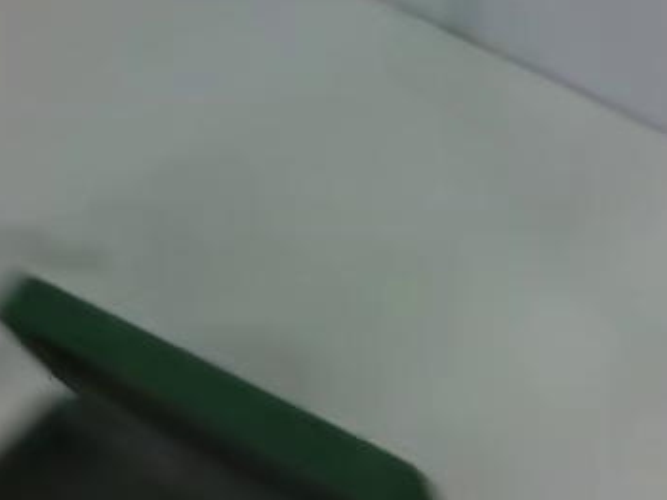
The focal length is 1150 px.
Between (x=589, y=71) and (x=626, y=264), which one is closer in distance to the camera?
(x=626, y=264)

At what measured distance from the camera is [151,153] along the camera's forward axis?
0.561 meters

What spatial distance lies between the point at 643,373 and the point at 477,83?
0.709 ft

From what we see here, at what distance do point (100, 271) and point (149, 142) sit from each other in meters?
0.091

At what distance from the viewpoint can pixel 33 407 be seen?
0.449 m

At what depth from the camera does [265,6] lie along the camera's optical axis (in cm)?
66.1

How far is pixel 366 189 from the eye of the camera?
1.750ft

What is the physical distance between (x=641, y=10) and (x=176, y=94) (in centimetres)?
23.1

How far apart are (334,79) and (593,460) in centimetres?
26.8

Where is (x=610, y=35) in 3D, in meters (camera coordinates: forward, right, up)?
(0.572, 0.134, 0.103)

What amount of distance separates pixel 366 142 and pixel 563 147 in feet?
0.308

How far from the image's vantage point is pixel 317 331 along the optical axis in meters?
0.467

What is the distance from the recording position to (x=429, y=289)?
48.2 centimetres

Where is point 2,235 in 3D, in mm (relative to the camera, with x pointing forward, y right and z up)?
(521, -149, 6)

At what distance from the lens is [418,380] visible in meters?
0.444

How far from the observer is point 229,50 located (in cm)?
62.8

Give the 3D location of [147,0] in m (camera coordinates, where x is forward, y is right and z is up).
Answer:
(0.670, -0.106, 0.142)

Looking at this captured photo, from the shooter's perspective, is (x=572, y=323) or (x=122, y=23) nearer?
(x=572, y=323)

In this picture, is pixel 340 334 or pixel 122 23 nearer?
pixel 340 334

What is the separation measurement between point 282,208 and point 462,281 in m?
0.092

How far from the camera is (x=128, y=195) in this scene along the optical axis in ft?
1.762
